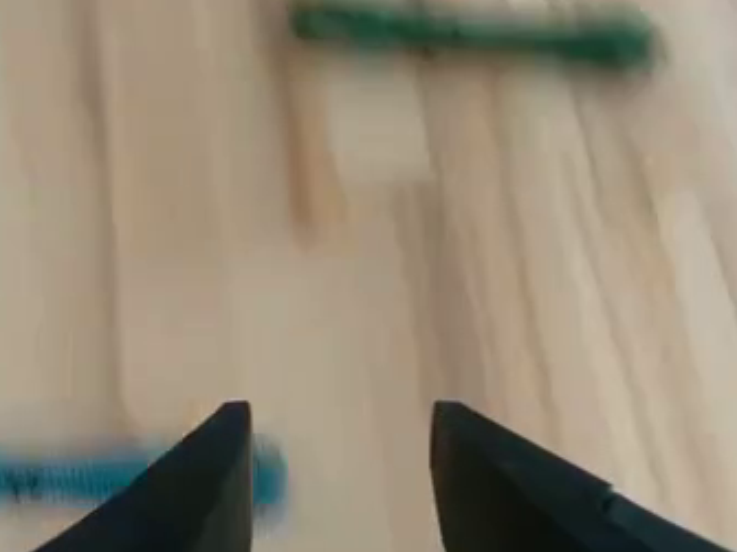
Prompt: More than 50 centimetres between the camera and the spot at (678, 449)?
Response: No.

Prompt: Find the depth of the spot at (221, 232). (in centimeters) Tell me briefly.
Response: Roughly 28 centimetres from the viewpoint.

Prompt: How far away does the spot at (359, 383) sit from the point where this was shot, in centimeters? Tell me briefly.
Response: 27 centimetres, roughly.

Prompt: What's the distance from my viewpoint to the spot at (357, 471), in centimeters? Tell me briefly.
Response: Approximately 26 centimetres.

